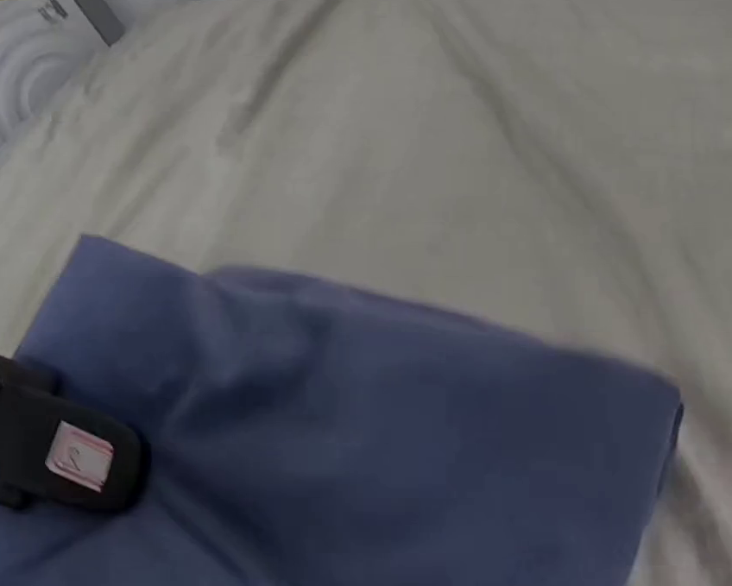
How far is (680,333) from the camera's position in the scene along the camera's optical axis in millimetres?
146

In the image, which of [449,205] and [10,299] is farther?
[10,299]

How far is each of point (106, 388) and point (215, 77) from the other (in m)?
0.374

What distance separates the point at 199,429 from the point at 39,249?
330mm

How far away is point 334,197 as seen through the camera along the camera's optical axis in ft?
0.824

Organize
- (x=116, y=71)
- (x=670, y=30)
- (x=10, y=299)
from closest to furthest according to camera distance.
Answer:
1. (x=670, y=30)
2. (x=10, y=299)
3. (x=116, y=71)

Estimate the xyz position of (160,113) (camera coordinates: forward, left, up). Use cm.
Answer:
(44.1, 19.5, 18.4)

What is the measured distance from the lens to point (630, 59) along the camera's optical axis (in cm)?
25.1

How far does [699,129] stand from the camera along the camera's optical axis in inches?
7.91

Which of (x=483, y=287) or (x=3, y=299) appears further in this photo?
(x=3, y=299)

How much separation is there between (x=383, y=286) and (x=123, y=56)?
3.087 ft

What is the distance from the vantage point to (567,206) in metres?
0.197

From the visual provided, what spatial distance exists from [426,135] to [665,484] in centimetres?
20.4

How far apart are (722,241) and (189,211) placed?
283mm

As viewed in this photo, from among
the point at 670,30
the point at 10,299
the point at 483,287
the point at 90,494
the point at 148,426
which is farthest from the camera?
the point at 10,299

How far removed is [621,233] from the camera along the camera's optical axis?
0.180 meters

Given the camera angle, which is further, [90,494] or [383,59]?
[383,59]

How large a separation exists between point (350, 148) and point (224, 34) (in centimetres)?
42.0

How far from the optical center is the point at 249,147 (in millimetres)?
316

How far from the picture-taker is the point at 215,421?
0.153 meters

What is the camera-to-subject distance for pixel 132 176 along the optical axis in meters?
0.369

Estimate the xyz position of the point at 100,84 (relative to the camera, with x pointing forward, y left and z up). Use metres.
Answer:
(0.750, 0.455, 0.392)

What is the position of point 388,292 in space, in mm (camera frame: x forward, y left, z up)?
(198, -9, 1)
